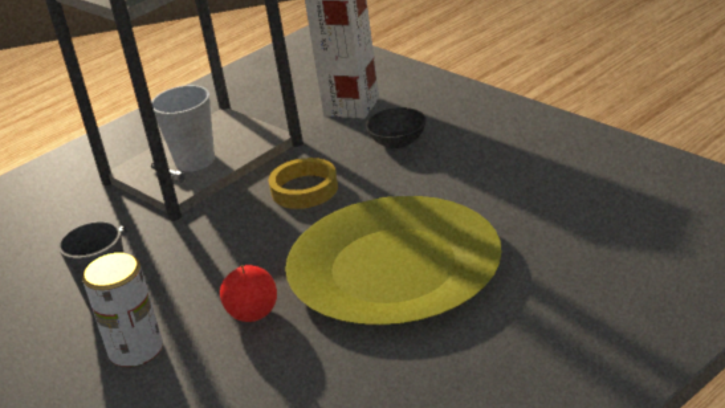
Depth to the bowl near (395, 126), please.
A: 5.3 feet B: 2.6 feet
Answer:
A
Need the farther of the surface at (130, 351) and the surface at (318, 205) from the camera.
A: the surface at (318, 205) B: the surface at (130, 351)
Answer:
A
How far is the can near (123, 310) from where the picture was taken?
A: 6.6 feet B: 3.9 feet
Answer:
B
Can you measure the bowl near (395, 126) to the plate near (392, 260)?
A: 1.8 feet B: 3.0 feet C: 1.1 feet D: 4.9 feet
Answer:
C
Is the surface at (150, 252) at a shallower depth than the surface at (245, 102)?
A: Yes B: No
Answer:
A
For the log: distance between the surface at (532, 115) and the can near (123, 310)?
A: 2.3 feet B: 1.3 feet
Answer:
A
